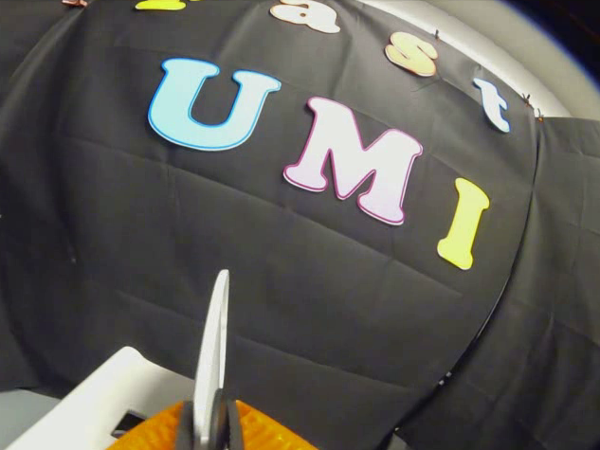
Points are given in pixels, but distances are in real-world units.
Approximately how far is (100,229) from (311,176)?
2.092ft

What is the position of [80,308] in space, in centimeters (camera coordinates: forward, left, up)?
(74.0, 68.0, -28.7)

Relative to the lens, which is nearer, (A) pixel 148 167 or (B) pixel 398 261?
(A) pixel 148 167

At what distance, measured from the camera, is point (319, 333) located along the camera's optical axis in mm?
872

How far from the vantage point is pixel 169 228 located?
79.6cm

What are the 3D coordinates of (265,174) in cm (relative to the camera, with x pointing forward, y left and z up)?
(84.6, 8.9, 16.2)

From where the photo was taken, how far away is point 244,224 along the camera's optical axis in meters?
0.83

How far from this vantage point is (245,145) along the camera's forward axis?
32.95 inches

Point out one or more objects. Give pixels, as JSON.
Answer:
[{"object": "white tank", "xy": [73, 427]}, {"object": "white toilet lid", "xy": [213, 351]}]

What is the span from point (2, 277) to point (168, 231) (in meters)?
0.69

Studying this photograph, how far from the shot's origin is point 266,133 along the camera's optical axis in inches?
33.44

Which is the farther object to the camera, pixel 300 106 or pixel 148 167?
pixel 300 106

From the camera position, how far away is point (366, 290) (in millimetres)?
892

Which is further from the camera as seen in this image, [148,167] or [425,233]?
[425,233]

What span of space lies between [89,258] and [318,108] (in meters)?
0.87

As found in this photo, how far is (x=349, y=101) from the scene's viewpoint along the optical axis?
2.941 ft

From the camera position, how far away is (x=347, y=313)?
88.4 cm

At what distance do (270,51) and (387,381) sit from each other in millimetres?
1329
